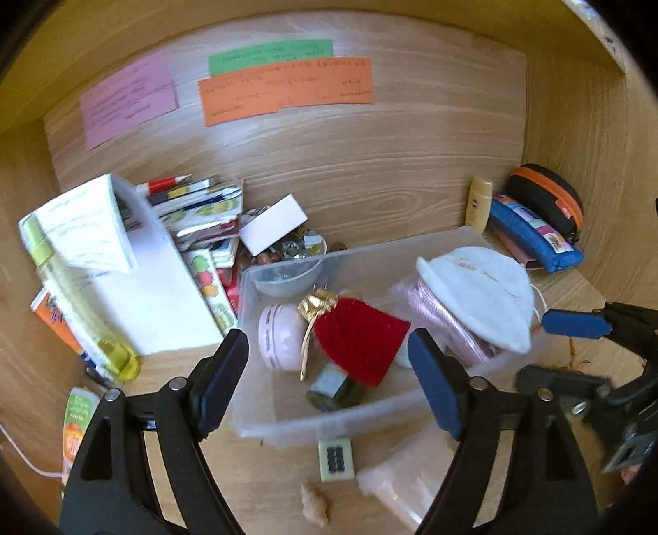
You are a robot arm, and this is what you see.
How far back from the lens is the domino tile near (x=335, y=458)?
Around 14.7 cm.

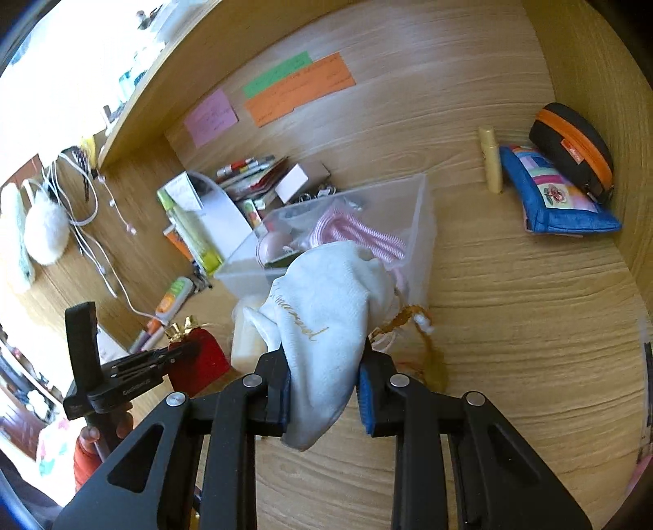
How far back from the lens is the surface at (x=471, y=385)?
Around 15.2 cm.

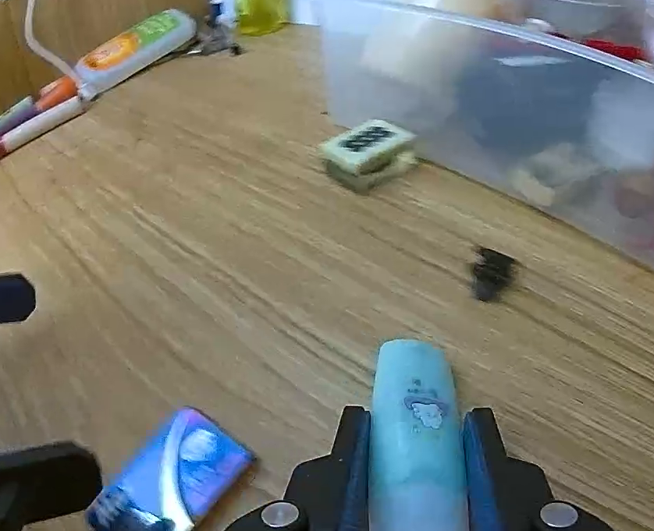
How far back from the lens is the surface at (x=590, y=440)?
Around 11.4 cm.

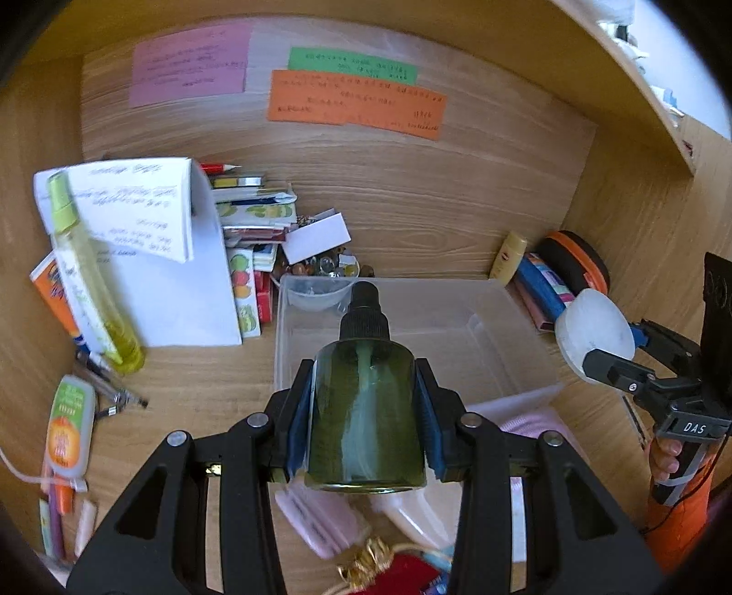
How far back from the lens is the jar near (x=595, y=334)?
Around 13.3 cm.

